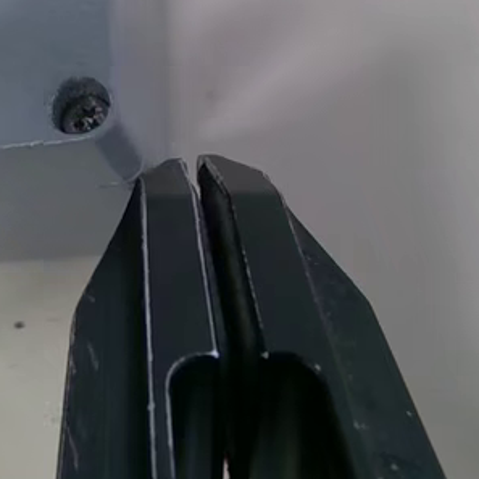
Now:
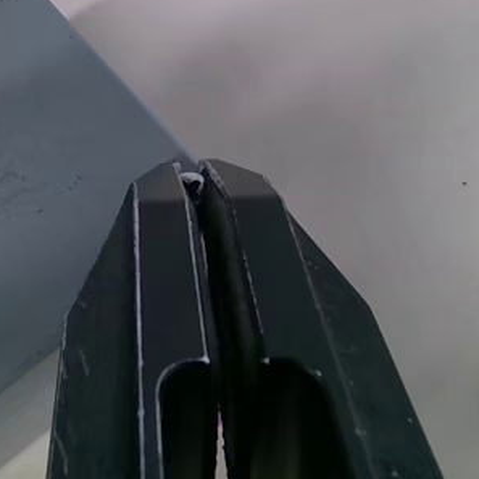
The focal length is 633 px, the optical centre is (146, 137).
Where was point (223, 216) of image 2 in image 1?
on the gripper
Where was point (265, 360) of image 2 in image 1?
on the gripper
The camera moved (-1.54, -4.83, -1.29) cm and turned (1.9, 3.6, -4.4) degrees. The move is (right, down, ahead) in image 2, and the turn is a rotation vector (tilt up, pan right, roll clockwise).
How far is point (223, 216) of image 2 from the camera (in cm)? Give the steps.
Match in image 1: it moves with the camera, so can't triangulate
Depth ≈ 7.8 cm
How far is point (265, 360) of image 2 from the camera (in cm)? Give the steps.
Match in image 1: it moves with the camera, so can't triangulate
Depth ≈ 5.9 cm
